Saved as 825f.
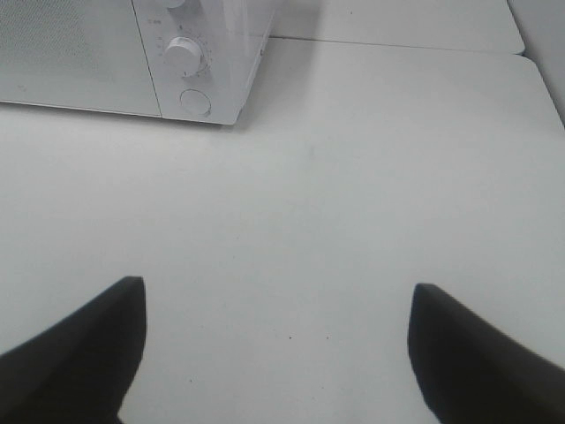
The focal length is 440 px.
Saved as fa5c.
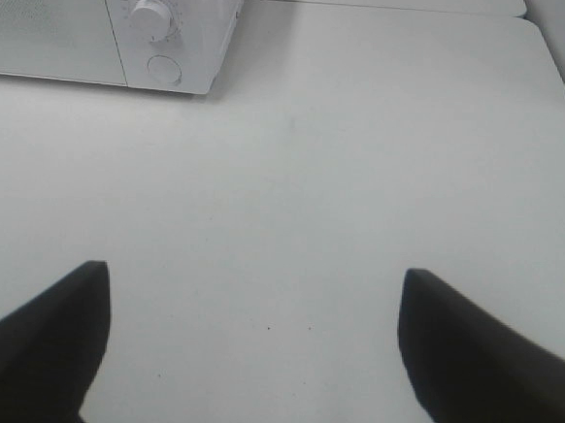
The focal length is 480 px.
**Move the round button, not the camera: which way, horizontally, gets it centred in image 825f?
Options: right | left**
right

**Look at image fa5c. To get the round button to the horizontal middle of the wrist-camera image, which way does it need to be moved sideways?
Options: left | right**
right

